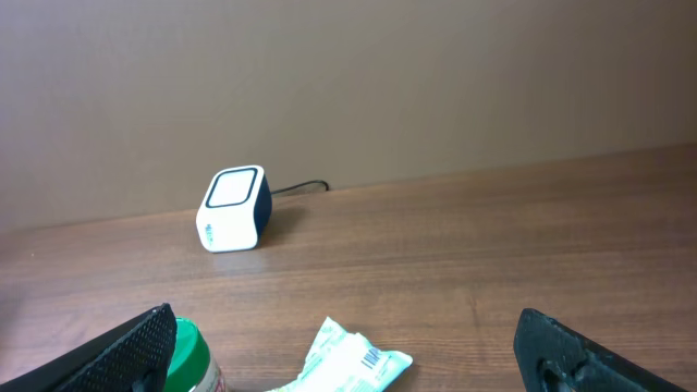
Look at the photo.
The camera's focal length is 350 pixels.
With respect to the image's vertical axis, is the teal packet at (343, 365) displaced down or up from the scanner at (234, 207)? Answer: down
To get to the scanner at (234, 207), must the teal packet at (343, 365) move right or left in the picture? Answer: left
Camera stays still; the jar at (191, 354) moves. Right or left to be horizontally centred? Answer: right
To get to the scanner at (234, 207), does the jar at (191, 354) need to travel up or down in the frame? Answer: up
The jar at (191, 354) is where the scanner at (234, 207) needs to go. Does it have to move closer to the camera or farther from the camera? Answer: closer
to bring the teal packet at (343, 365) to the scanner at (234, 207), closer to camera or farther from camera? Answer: farther
